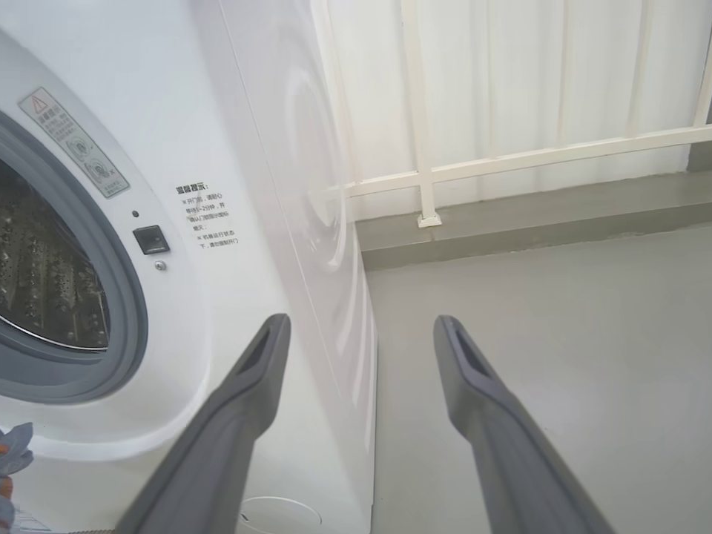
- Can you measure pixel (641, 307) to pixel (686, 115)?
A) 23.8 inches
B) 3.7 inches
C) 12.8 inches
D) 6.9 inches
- A)
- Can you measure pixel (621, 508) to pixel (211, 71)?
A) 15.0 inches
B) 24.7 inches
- B)
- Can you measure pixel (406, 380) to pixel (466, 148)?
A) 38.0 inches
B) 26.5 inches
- B)
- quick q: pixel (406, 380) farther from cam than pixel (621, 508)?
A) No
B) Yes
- B)
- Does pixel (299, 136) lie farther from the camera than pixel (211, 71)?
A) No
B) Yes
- B)
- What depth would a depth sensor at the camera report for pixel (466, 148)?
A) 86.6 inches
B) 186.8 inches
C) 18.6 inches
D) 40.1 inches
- D)
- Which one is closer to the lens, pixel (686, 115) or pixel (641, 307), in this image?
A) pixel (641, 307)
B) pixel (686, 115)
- A)
